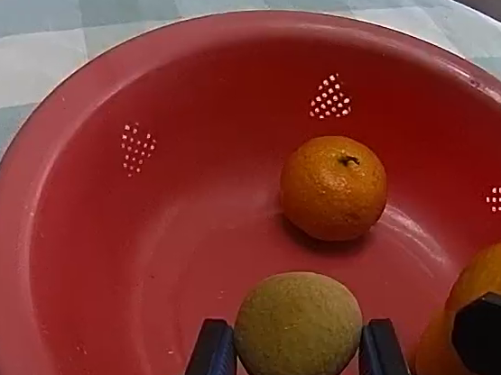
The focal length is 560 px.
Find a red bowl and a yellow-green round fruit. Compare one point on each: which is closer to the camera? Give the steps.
Red bowl: pixel (130, 218), depth ≈ 17.9 cm
Yellow-green round fruit: pixel (295, 333), depth ≈ 11.1 cm
Depths: 11.1 < 17.9
Answer: yellow-green round fruit
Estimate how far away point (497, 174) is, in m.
0.202
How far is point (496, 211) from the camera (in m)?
0.204
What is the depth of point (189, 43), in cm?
18.2
